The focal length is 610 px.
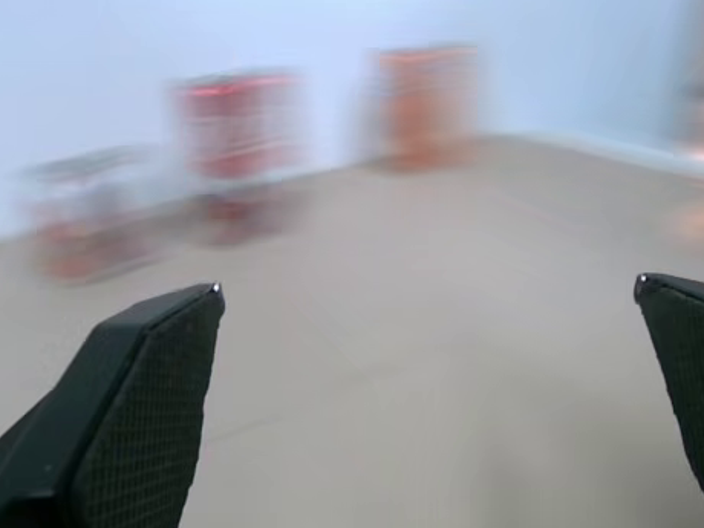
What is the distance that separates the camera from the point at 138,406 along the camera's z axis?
68mm

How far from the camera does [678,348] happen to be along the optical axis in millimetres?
87

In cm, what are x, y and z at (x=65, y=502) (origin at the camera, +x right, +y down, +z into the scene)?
(-2.6, 2.2, 5.6)

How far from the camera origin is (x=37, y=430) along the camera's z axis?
61 mm

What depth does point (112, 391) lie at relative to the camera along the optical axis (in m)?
0.065

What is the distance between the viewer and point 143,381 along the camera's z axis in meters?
0.070

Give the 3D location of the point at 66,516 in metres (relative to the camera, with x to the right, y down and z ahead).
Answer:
(-0.026, 0.023, 0.056)

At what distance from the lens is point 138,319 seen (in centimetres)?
7.9

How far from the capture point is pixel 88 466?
0.192ft

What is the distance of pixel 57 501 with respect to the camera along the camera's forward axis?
0.055m

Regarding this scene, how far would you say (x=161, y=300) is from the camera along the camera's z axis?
3.58 inches
